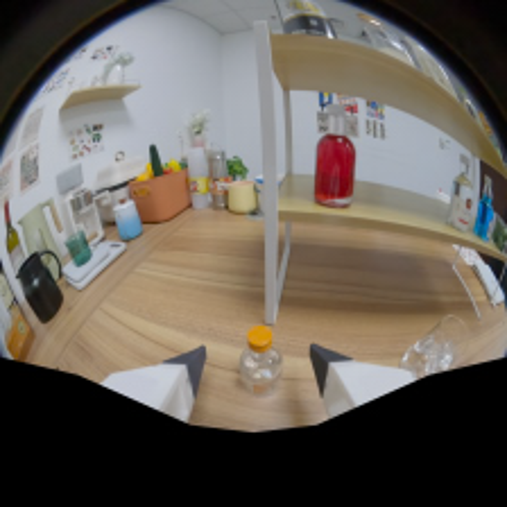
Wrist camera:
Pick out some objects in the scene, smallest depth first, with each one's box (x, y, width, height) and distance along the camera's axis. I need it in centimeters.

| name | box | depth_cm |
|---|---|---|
| clear glass bottle | [240, 326, 43, 70] | 13.9 |
| red liquid bottle | [315, 104, 40, 104] | 14.3 |
| wooden shelf | [278, 174, 229, 86] | 17.2 |
| blue bottle | [113, 199, 30, 41] | 47.2 |
| orange storage basket | [129, 170, 61, 52] | 54.2 |
| yellow cup | [229, 181, 29, 34] | 56.9 |
| clear glass bottle | [208, 149, 23, 61] | 58.1 |

